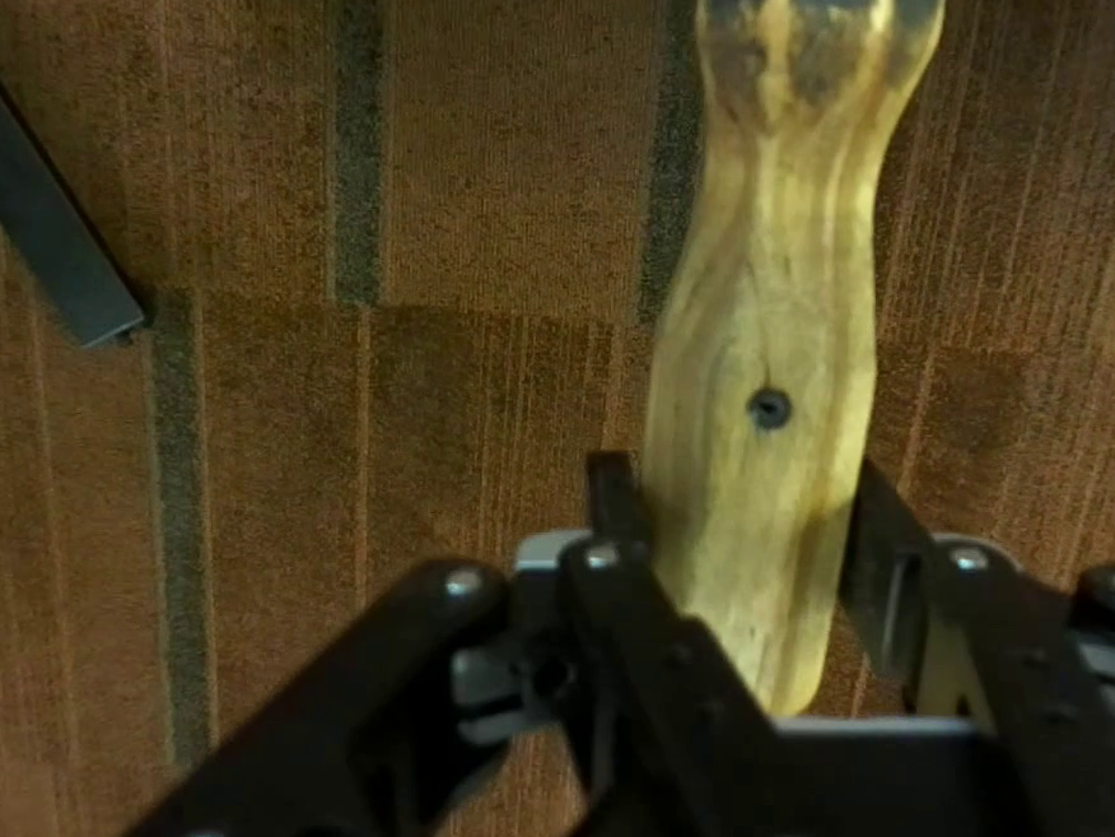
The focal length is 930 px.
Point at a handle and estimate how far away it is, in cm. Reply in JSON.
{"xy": [779, 269], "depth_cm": 13.1}
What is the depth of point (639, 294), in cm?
100.0
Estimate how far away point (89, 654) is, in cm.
112.0
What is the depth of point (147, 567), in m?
1.08
